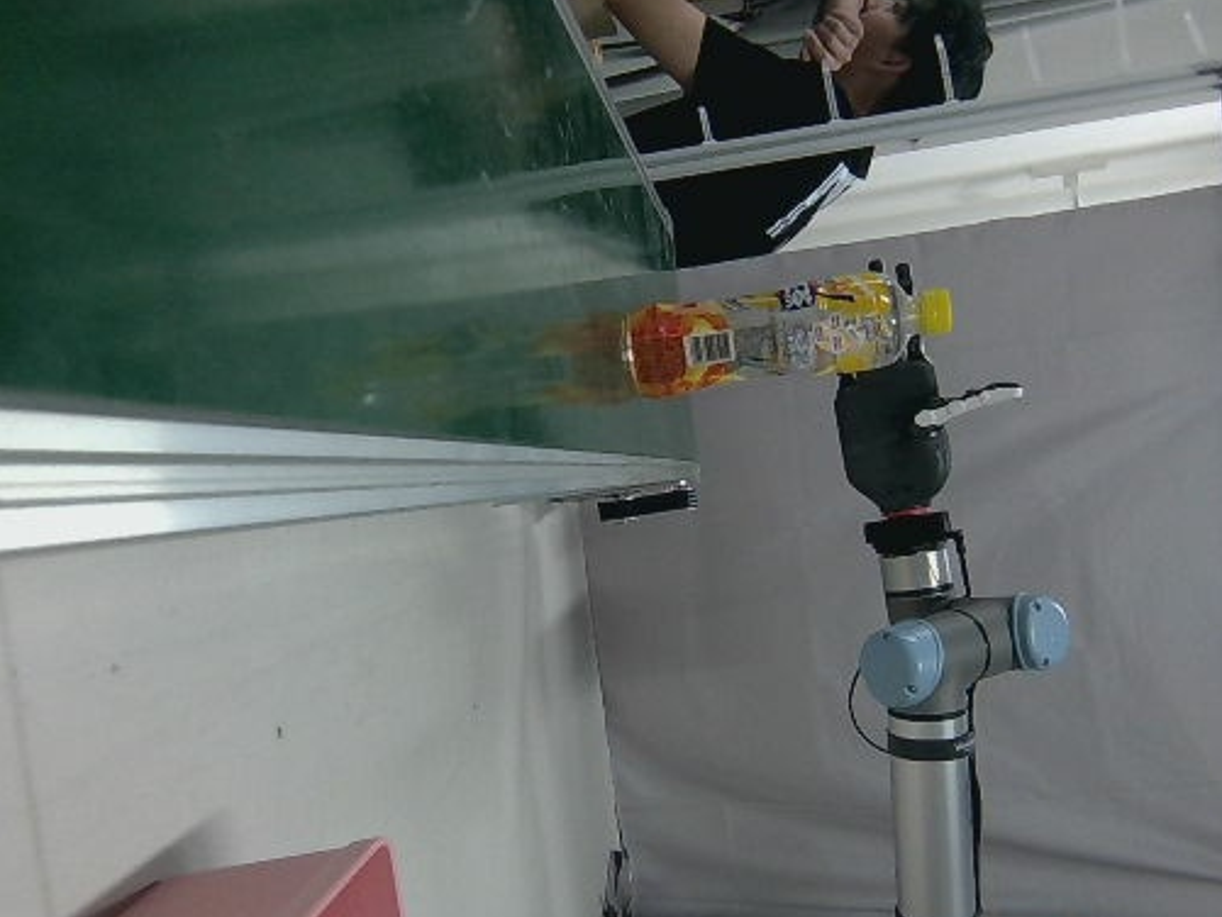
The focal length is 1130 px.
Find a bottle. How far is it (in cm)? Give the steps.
Pixel: (847, 325)
Endpoints: (781, 291), (796, 372)
Size in the image = √((796 - 781)² + (372 - 291)²) = 82 px
Physical size ≈ 6.2 cm
Distance from the camera = focal length × physical size / size in the image = 1130 × 6.2 / 82 = 85.4 cm
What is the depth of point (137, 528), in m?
0.17
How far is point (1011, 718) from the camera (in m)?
1.53
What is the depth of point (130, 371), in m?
0.17
